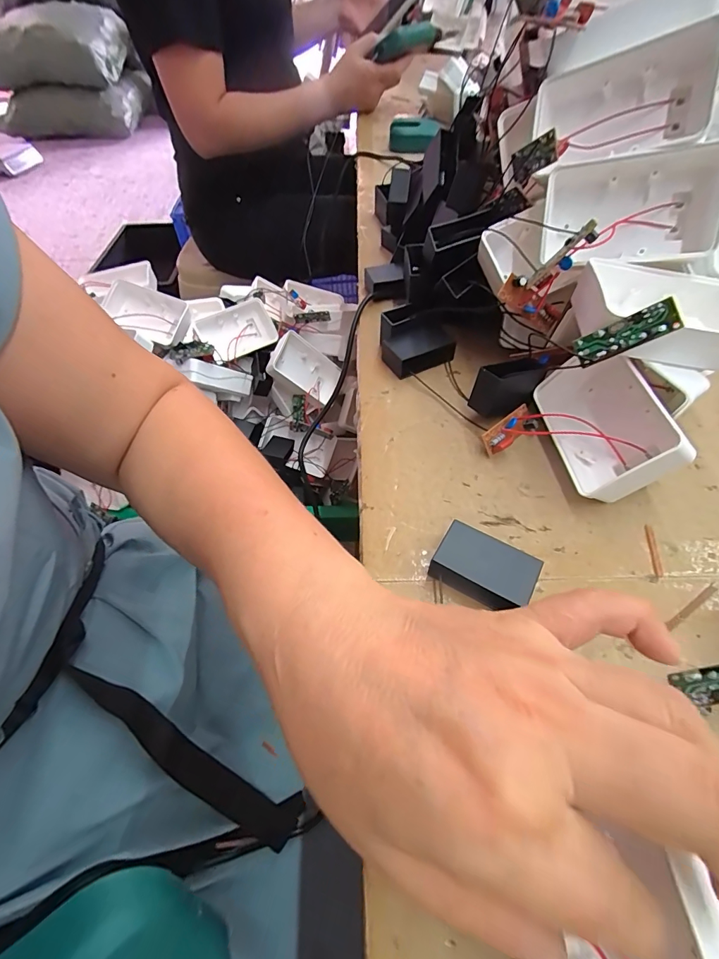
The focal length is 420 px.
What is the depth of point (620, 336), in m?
0.209
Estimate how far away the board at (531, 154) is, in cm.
25.4
